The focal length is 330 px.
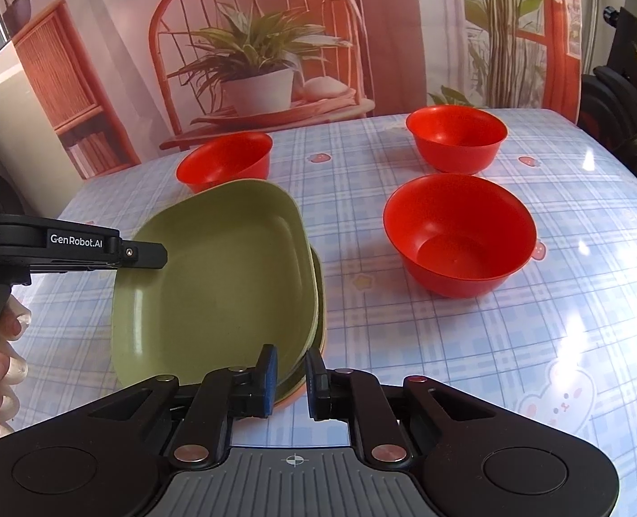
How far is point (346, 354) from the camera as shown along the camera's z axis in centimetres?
23.1

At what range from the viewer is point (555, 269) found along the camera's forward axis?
24.1cm

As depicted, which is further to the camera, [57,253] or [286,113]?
[286,113]

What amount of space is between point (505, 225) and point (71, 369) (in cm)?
42.6

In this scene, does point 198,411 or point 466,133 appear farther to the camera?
point 466,133

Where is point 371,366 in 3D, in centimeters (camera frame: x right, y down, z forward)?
(3.7, 7.4, 22.0)

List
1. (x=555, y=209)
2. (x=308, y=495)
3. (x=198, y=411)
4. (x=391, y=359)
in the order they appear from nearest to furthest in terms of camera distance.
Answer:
(x=308, y=495)
(x=198, y=411)
(x=391, y=359)
(x=555, y=209)

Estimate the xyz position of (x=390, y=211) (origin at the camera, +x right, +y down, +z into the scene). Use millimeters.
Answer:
(55, -36, 253)

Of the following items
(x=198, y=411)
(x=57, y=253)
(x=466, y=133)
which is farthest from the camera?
(x=466, y=133)

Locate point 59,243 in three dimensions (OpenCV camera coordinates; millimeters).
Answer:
(-119, -8, 120)

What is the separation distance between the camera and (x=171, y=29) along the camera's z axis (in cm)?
47.9

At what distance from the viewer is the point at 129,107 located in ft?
1.93

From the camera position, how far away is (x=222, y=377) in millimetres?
85

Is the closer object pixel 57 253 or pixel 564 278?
pixel 57 253

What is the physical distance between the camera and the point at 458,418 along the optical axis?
0.07 metres

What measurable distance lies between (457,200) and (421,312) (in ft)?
0.34

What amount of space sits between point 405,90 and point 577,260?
50.7 centimetres

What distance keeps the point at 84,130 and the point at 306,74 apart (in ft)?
1.72

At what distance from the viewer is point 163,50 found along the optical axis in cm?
50.9

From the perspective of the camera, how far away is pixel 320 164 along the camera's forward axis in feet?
1.35

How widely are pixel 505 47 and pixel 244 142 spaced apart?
22.48 inches

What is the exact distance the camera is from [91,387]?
0.791ft

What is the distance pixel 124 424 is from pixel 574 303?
29.9 centimetres
